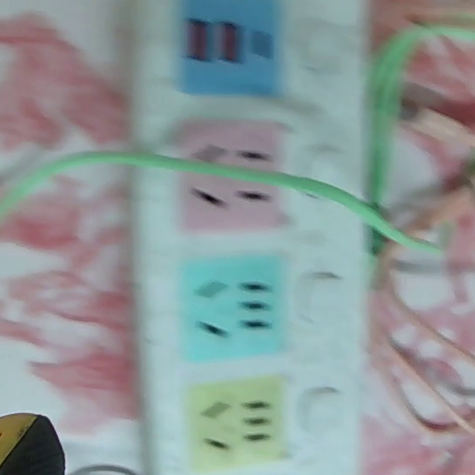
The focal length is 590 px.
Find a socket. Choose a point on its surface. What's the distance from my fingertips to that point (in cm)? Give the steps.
Where the fingertips would meet: pixel (238, 432), depth ≈ 9.2 cm
Socket: pixel (234, 299), depth ≈ 18.3 cm
Forward = object depth − fingertip depth = 18.3 − 9.2 = 9.1 cm
Right of the fingertips ≈ -0.6 cm
Down from the fingertips ≈ -0.2 cm
Straight-line distance = √(forward² + right² + down²) = √(9.1² + (-0.6)² + (-0.2)²) = 9.1 cm
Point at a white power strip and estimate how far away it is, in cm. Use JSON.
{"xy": [249, 43], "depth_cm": 18.4}
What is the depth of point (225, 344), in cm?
18.2
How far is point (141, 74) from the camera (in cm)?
17.2
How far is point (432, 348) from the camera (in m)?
0.25
